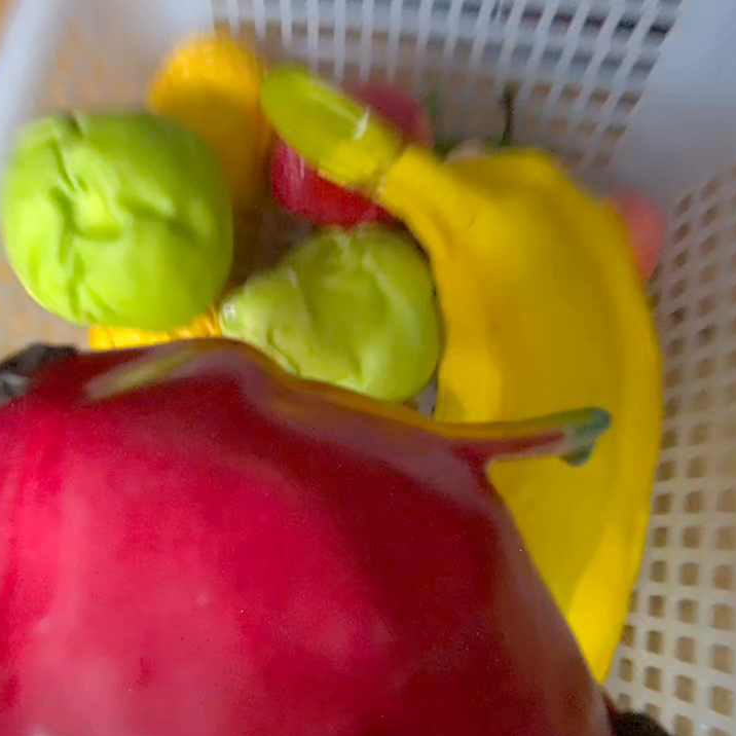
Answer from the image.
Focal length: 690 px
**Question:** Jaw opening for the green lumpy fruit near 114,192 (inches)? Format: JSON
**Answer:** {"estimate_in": 2.6}

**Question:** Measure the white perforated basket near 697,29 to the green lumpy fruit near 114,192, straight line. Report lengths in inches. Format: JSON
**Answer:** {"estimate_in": 7.1}

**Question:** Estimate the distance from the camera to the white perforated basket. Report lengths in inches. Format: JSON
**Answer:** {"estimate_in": 8.3}

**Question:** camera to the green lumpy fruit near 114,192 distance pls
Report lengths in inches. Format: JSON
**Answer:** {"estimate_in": 7.3}

